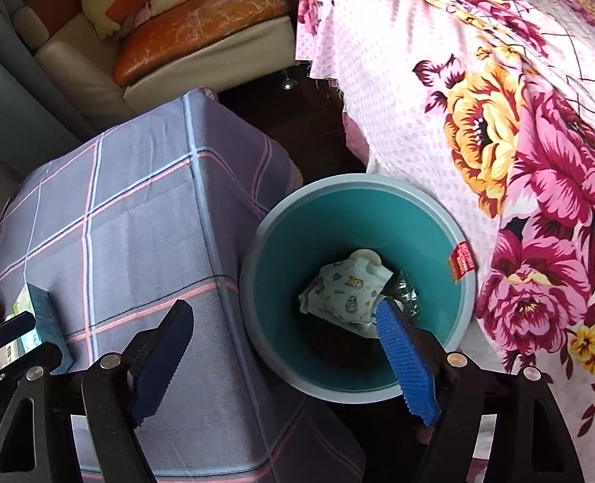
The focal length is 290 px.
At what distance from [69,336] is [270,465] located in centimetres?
25.3

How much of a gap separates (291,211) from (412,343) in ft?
0.801

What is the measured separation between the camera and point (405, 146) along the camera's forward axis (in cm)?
29.6

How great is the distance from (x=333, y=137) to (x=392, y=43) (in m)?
0.696

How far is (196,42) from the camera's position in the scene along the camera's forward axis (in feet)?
2.311

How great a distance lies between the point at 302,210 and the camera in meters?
0.325

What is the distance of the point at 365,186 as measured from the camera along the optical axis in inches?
12.20

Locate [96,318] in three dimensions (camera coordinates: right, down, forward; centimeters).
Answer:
(-20.8, 8.4, 23.9)

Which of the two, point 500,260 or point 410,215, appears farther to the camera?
point 410,215

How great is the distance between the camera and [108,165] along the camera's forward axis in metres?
0.334

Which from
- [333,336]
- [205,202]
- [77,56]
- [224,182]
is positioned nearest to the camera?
[205,202]

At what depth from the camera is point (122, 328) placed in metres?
0.229

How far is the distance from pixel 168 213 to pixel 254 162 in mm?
204

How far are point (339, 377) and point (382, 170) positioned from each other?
0.872 ft

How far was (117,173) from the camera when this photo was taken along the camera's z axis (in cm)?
32.0

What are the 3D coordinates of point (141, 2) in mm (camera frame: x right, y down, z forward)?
(-653, -1016, 768)

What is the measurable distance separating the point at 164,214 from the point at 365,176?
0.217 metres

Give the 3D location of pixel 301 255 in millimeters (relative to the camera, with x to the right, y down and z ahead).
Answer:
(5, 19, 387)

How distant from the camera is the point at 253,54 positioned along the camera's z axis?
811mm

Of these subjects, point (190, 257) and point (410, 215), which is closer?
point (190, 257)

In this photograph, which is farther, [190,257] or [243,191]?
[243,191]

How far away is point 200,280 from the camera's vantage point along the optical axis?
0.762 ft

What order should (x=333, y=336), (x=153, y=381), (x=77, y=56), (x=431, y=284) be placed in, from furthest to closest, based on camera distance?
(x=77, y=56) > (x=333, y=336) > (x=431, y=284) > (x=153, y=381)
